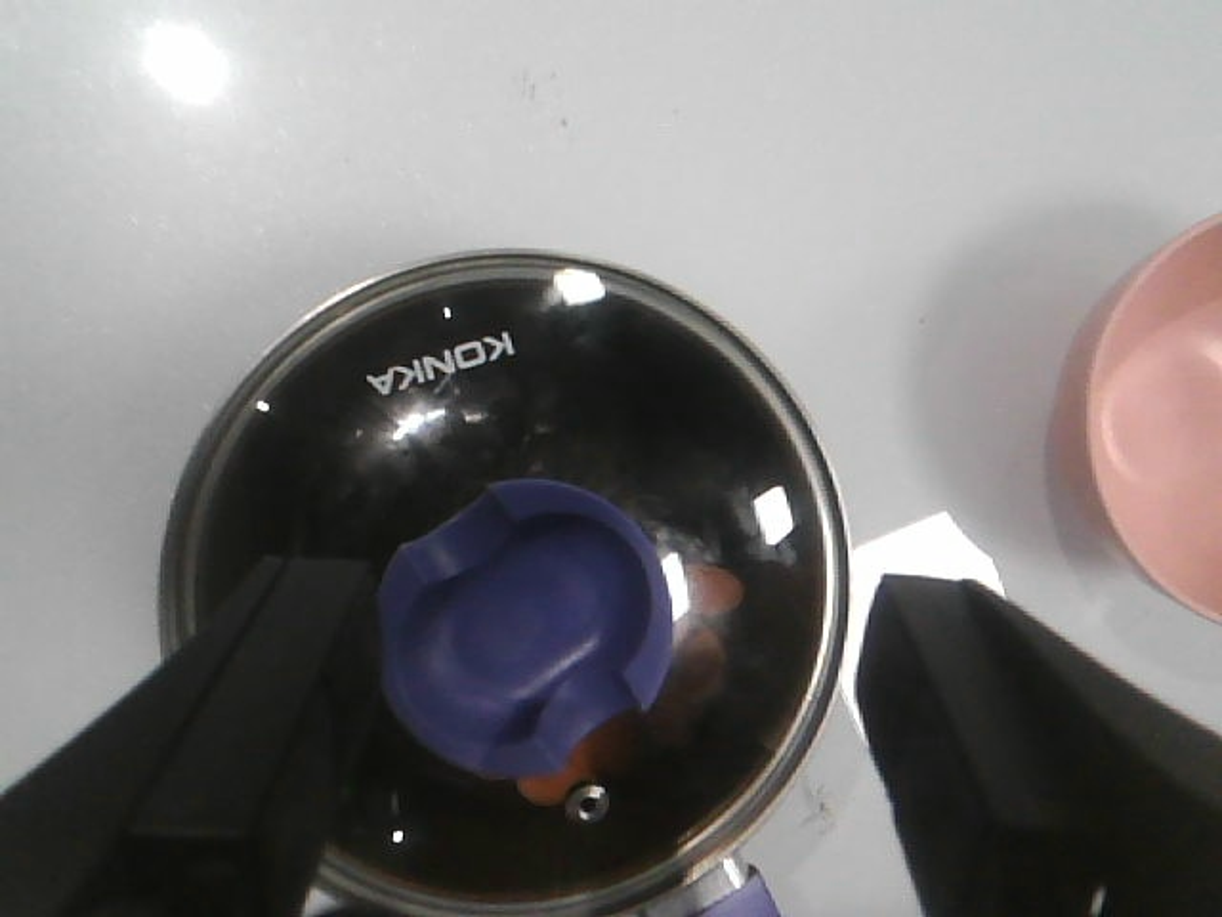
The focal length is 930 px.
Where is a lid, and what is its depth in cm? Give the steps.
Location: (455, 377)
Opposite edges: (332, 303), (707, 862)
Apparent size = √((707 − 332)² + (862 − 303)²) = 673 px
Physical size ≈ 17.3 cm
Depth = focal length × physical size ÷ apparent size = 930 × 17.3 ÷ 673 = 23.9 cm
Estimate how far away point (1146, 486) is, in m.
0.342
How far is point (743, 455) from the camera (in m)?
0.244
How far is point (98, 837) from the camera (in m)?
0.068
